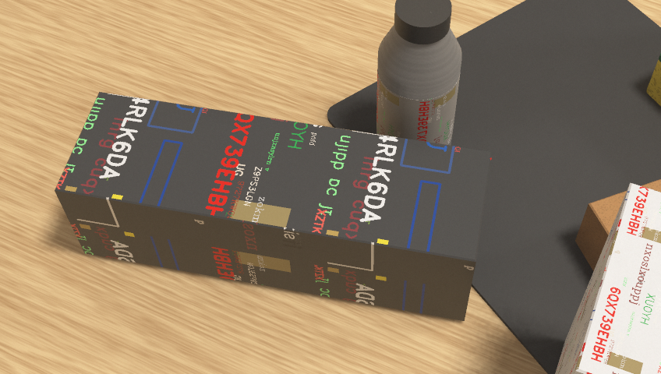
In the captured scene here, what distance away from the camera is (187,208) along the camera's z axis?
494 mm

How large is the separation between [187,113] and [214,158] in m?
0.036

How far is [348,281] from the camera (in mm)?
518

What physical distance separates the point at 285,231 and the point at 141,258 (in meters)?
0.107

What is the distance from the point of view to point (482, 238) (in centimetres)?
55.8

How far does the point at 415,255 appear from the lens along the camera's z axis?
48.0 centimetres

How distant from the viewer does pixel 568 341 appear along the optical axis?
1.558 feet

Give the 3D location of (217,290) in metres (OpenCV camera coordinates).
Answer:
(-0.065, 0.060, 0.546)

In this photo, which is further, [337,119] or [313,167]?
[337,119]

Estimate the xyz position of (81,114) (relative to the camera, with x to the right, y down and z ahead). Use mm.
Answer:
(-164, -47, 623)

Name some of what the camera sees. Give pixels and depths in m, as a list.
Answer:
- bottle [418,73]: 0.512 m

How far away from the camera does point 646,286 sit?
36.5 cm

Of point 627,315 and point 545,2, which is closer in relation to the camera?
point 627,315

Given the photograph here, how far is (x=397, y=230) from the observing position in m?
0.483

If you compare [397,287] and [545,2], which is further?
[545,2]

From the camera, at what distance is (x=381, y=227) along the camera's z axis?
0.484 metres

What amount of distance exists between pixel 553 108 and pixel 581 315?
8.15 inches

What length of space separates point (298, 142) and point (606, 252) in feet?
0.601
